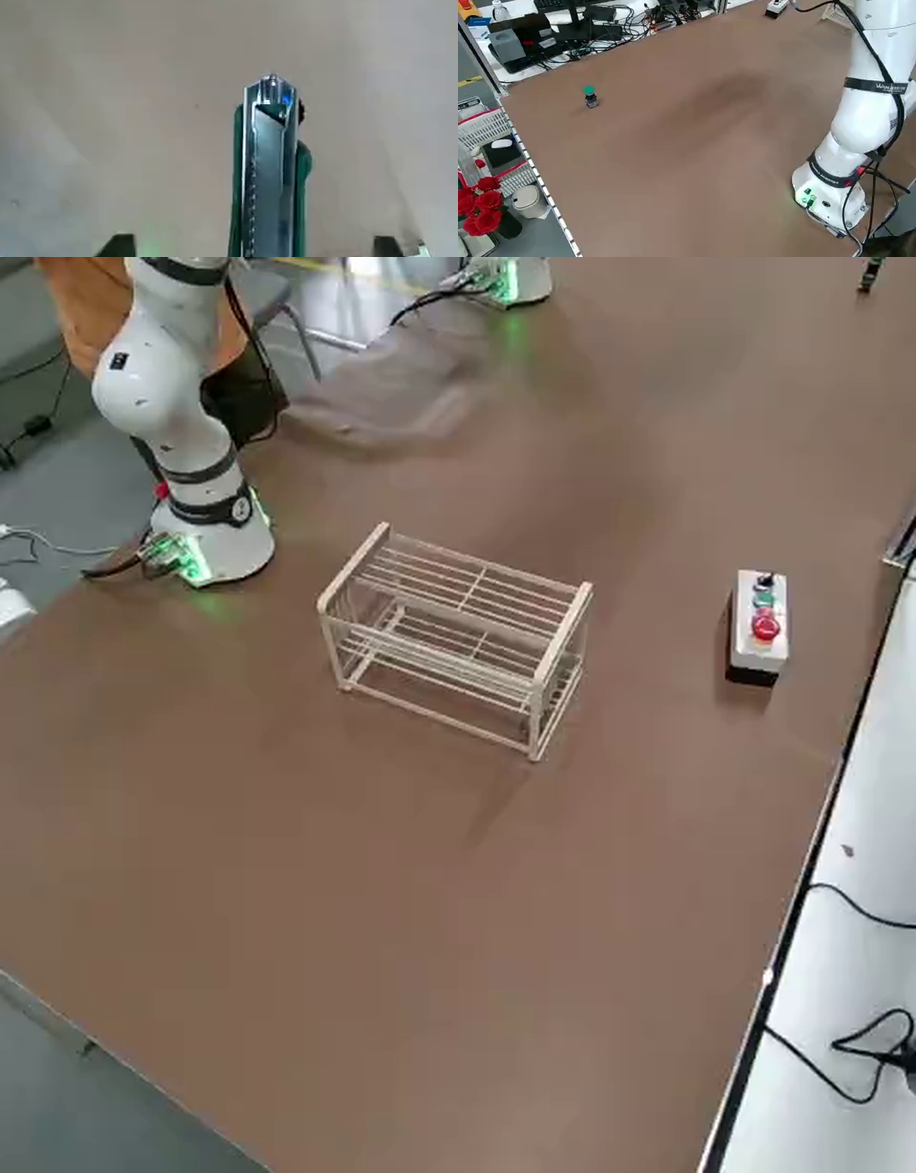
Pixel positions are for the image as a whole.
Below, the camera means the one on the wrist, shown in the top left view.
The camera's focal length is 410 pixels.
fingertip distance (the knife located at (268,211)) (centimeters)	1.6
